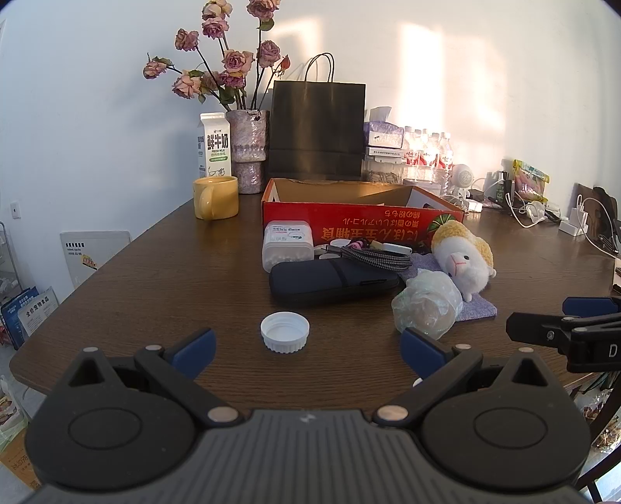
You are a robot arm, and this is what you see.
(1) Estimate the white cap at pixel (283,329)'s real width, not how big it looks in the image.
Solution: Approximately 3.9 centimetres
(2) Given the black paper bag at pixel (315,119) and the red cardboard box at pixel (382,212), return the one farther from the camera.
Solution: The black paper bag
